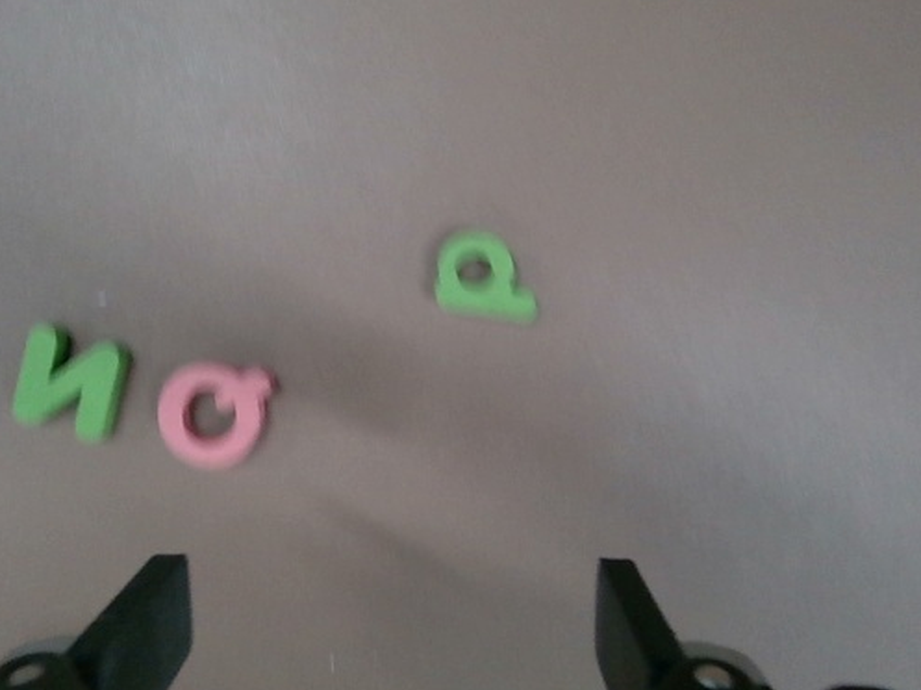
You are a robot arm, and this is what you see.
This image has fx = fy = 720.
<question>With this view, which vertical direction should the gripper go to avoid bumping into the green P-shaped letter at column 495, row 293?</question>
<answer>down</answer>
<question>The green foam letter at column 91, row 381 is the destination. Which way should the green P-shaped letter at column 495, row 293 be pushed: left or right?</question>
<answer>left</answer>
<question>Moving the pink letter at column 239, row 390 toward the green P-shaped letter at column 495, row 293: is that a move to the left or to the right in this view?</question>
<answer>right</answer>
